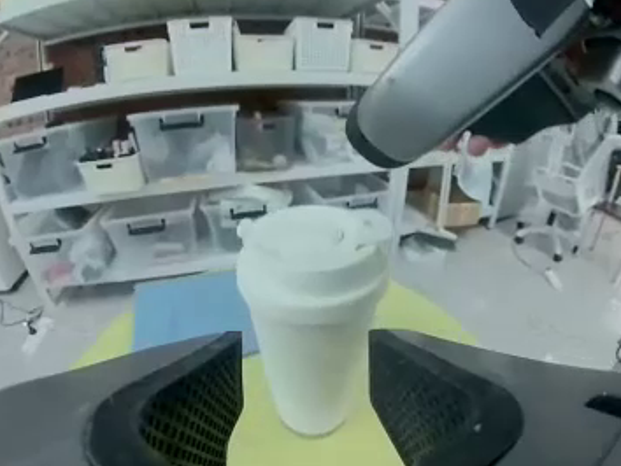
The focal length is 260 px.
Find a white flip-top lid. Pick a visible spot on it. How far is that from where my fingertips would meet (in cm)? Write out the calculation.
Where the fingertips would meet: pixel (322, 325), depth ≈ 11.0 cm
White flip-top lid: pixel (311, 261), depth ≈ 12.3 cm
Ahead = object depth − fingertip depth = 12.3 − 11.0 = 1.3 cm
Right of the fingertips ≈ -0.5 cm
Down from the fingertips ≈ -2.6 cm
Distance = √(ahead² + right² + down²) = √(1.3² + (-0.5)² + (-2.6)²) = 2.9 cm
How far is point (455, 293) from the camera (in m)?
1.346
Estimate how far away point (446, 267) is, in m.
1.542
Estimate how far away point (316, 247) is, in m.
0.133
